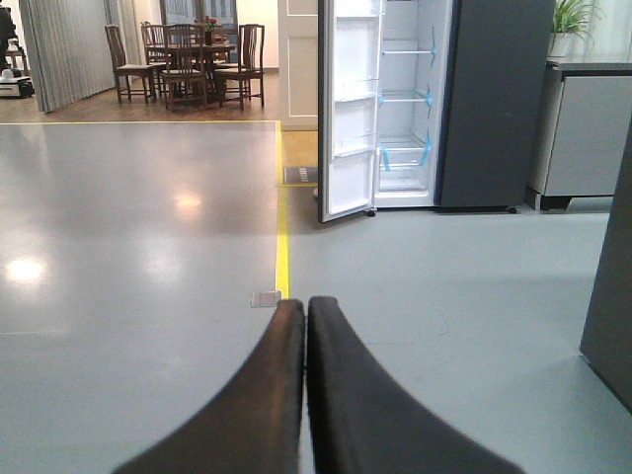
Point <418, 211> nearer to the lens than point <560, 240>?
no

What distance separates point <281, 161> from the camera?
3.80 metres

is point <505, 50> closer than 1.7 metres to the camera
no

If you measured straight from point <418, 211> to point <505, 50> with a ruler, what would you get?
0.92 metres

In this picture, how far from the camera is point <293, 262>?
2.18 metres

